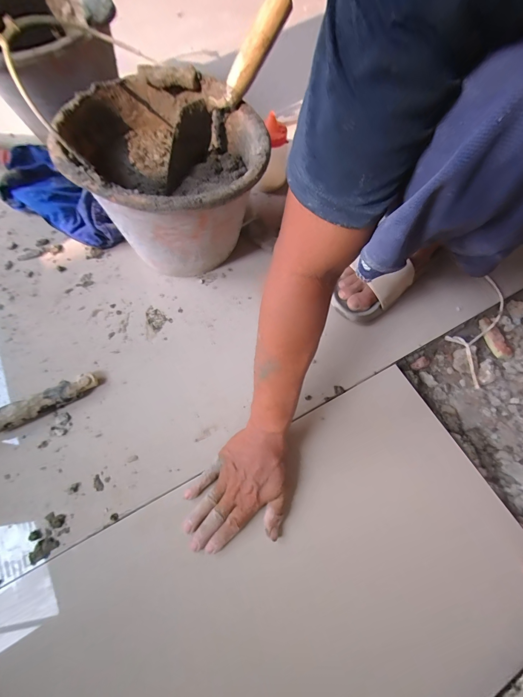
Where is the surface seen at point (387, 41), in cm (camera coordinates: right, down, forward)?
(6.2, -15.1, 14.7)

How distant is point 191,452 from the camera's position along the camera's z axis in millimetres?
412

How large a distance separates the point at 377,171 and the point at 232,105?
334 millimetres

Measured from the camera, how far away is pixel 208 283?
524 millimetres

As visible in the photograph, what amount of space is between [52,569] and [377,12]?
558 mm

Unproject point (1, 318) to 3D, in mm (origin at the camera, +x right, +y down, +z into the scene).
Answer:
(-423, -49, 486)

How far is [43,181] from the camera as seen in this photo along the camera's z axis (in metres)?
0.53

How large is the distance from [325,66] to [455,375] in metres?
0.50

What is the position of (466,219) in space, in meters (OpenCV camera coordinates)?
(0.141, -0.089, 0.206)

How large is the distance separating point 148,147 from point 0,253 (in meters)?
0.34

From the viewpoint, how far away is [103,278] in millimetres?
527

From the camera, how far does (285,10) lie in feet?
1.18

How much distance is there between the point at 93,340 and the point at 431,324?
55.6 cm

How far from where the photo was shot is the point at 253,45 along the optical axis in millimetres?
372

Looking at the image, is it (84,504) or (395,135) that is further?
(84,504)

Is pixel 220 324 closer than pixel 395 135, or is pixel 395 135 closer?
pixel 395 135

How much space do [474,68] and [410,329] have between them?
0.38 m

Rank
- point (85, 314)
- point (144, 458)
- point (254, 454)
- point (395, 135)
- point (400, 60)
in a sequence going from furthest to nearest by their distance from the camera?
point (85, 314) > point (144, 458) > point (254, 454) > point (395, 135) > point (400, 60)

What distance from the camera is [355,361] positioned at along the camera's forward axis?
1.555 feet

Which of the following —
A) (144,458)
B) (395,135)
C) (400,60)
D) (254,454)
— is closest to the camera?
(400,60)

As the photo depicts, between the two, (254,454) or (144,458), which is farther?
(144,458)

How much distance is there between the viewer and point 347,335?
48.4 centimetres

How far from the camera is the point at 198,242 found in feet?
1.44
